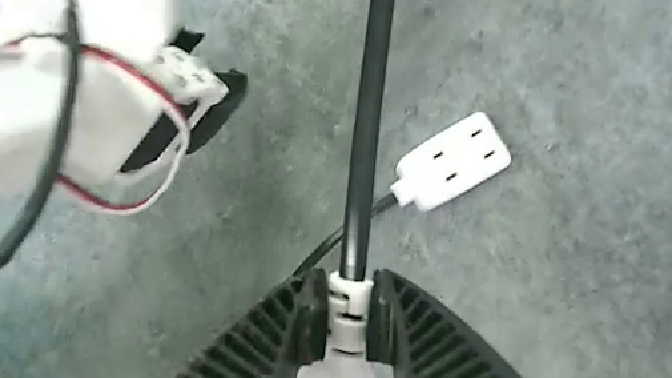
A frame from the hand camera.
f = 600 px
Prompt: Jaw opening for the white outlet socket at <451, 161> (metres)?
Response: About 0.030 metres

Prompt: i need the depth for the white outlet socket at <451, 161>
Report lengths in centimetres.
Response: About 28.2 centimetres

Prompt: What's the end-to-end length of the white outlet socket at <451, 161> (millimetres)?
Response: About 57 millimetres

